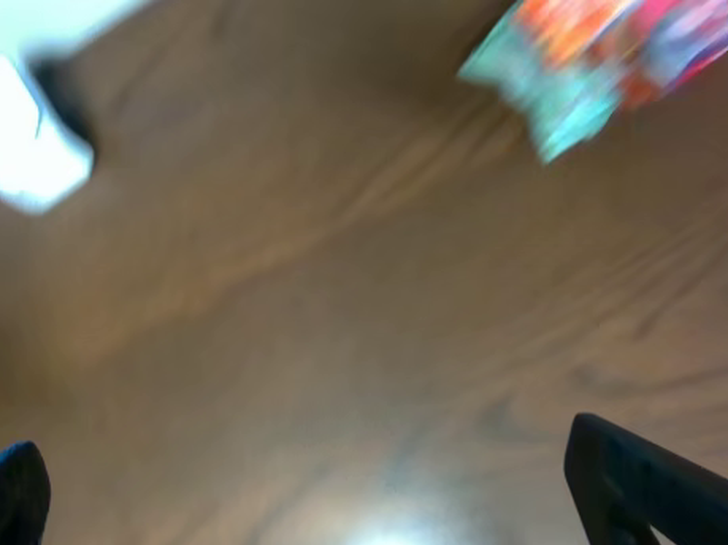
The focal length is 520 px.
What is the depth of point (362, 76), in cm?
48.0
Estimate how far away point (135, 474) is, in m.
0.491
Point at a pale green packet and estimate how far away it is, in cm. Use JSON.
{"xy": [568, 97], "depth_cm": 39.5}
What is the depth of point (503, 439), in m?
0.398
